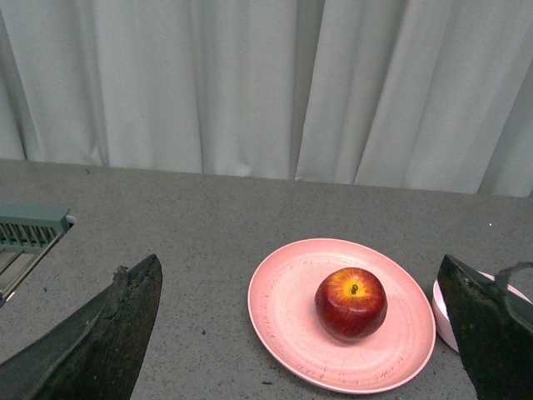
Measured along the approach axis, the fingertips are short of the apple located at <351, 299> by 18.1 cm.
The off-center distance of the apple located at <351, 299> from the gripper centerline is 8.2 cm right.
From the wrist cam's viewpoint, getting the tool on the apple located at <351, 299> means going down.
